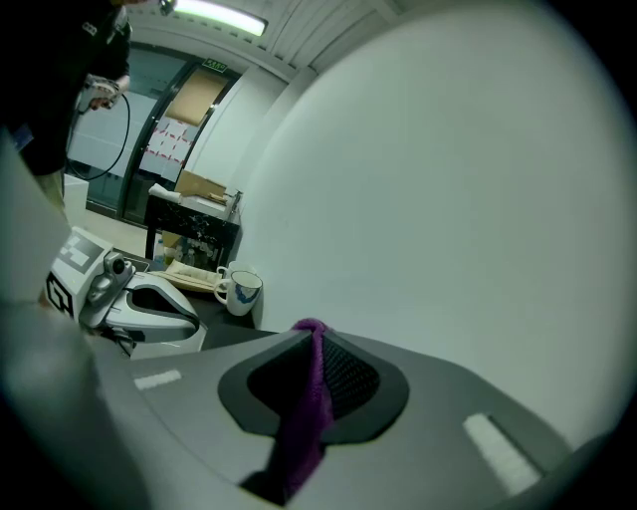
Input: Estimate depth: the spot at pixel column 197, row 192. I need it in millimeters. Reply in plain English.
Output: From the lens, the spot at pixel column 197, row 192 is about 1369 mm away.
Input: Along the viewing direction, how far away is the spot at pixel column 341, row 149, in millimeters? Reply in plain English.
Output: The spot at pixel column 341, row 149 lies at roughly 248 mm from the camera.
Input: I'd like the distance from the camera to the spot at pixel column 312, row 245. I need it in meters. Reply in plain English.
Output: From the viewpoint of this photo, the spot at pixel column 312, row 245 is 0.237 m away.
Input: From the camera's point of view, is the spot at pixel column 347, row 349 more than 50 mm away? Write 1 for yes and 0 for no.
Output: 1
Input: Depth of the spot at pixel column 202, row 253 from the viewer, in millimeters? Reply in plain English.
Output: From the viewpoint of this photo, the spot at pixel column 202, row 253 is 1097 mm away.
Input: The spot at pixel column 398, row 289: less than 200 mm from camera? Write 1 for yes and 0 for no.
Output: 1
